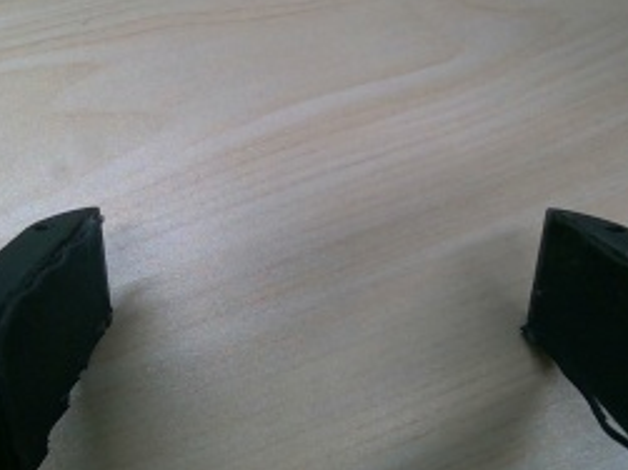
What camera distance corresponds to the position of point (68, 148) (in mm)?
120

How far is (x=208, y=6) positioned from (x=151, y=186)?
0.057 m

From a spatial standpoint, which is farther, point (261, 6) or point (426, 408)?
point (261, 6)

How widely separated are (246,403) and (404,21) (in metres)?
0.105

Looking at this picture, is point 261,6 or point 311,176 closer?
point 311,176

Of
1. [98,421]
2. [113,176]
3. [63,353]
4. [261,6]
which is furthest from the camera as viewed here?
[261,6]

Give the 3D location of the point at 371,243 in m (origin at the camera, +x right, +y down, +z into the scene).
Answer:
(0.012, 0.002, 0.115)

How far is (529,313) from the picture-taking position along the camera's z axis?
108 mm

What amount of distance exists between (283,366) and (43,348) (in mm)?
46

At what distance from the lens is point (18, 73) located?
0.420 ft

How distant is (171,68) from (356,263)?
68 mm

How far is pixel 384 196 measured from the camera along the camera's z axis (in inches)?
4.72

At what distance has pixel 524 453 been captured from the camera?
0.099m

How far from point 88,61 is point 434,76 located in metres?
0.087

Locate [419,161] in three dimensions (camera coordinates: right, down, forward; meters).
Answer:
(0.024, -0.017, 0.124)

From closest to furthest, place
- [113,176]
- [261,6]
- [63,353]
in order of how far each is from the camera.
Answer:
1. [63,353]
2. [113,176]
3. [261,6]

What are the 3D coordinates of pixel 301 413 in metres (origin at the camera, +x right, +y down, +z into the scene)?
(-0.002, 0.032, 0.099)

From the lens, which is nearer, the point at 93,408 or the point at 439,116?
the point at 93,408

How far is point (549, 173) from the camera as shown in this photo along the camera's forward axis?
0.125 m

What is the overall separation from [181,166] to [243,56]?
0.036m

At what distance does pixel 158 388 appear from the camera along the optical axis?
9.9 centimetres

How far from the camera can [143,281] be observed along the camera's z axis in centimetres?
10.7

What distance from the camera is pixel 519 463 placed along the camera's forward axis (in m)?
0.098
